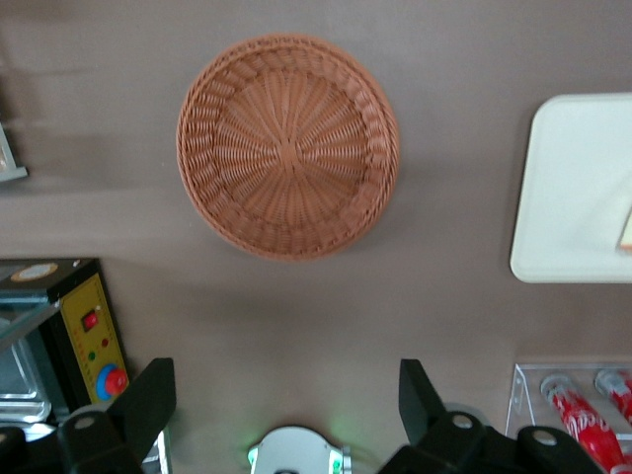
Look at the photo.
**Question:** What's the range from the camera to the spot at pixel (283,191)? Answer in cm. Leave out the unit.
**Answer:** 56.2

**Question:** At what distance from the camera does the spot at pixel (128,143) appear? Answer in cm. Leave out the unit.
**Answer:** 56.3

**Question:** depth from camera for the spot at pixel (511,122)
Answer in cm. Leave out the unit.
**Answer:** 51.1

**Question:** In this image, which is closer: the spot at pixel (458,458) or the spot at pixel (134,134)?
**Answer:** spot at pixel (458,458)

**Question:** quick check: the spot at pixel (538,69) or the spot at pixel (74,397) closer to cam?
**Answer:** spot at pixel (538,69)

